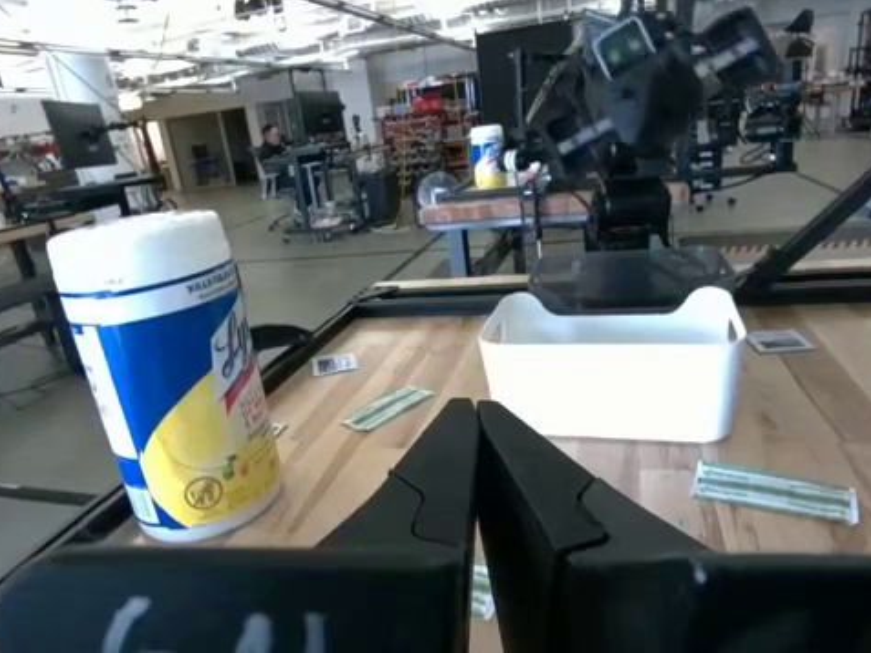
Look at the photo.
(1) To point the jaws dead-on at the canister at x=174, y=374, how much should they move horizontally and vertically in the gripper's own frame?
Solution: left: 0.166m, then down: 0.092m
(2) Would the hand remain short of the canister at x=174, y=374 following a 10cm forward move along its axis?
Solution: yes
